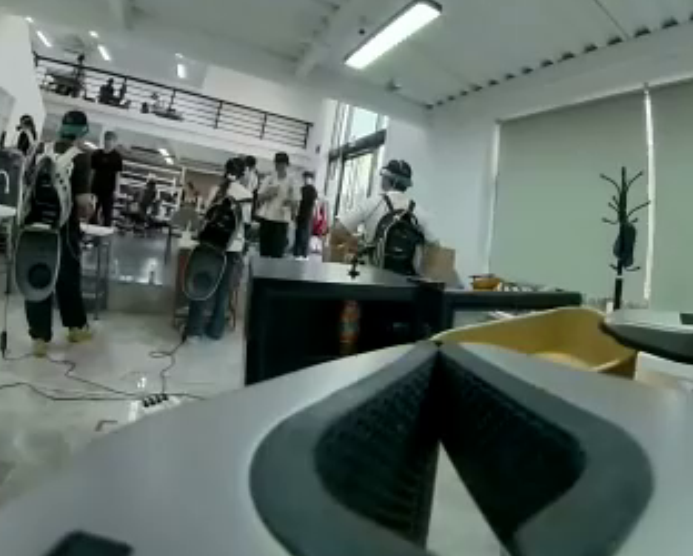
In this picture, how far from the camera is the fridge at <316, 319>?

2.7 feet

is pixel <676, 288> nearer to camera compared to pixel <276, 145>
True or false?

True

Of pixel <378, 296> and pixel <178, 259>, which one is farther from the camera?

Pixel <178, 259>

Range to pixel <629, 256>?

5.6 feet

